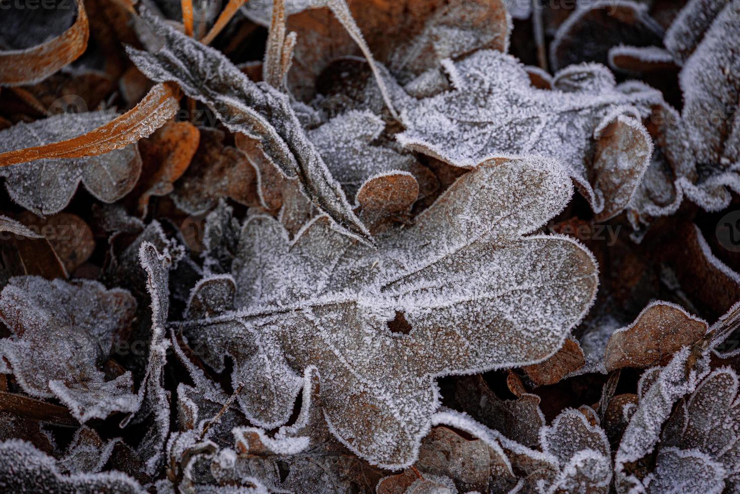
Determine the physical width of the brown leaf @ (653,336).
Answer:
Approximately 12 mm.
